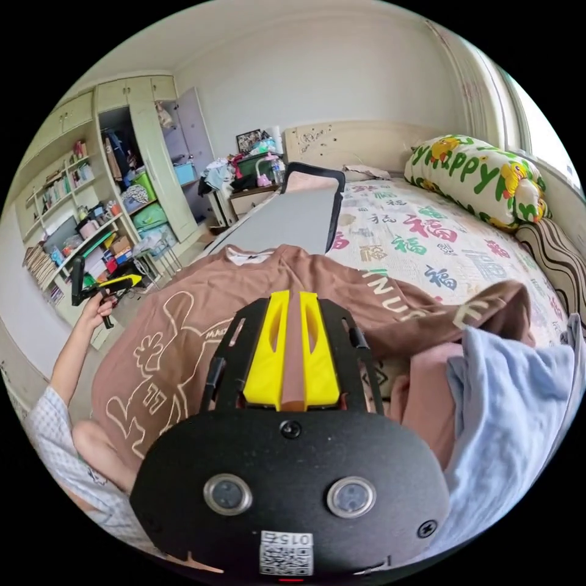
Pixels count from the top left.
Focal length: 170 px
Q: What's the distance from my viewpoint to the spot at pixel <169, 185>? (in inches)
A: 59.2 inches
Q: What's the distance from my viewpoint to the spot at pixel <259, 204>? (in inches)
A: 41.1 inches
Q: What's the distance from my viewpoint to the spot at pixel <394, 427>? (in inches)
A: 1.6 inches
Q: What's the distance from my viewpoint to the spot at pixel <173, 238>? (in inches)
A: 71.8 inches
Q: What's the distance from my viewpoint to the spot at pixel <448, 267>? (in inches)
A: 12.9 inches
